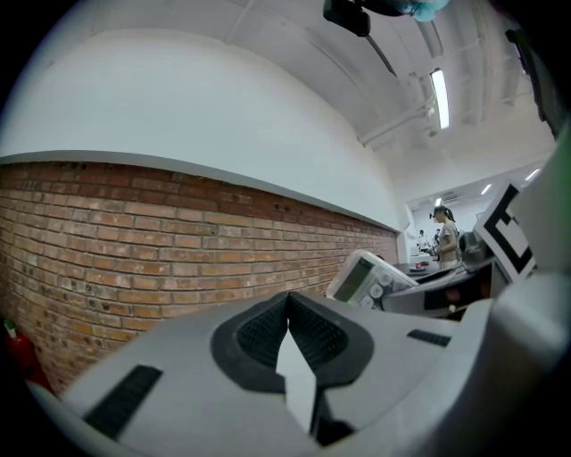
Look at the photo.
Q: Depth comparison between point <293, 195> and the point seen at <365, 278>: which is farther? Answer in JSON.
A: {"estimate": "point <293, 195>"}
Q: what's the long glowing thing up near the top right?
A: it's a tube-style ceiling light.
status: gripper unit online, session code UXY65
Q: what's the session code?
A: it's UXY65
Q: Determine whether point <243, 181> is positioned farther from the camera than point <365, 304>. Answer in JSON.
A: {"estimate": true}
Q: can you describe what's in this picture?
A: it's a fisheye view of a room with a brick wall that's white higher up, a grey surface with dark gripper parts in front, a white device with a small screen and buttons, and someone in the background on the right.
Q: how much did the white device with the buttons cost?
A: can't tell from the photo
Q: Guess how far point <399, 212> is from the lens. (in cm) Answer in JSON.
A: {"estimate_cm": 252.8}
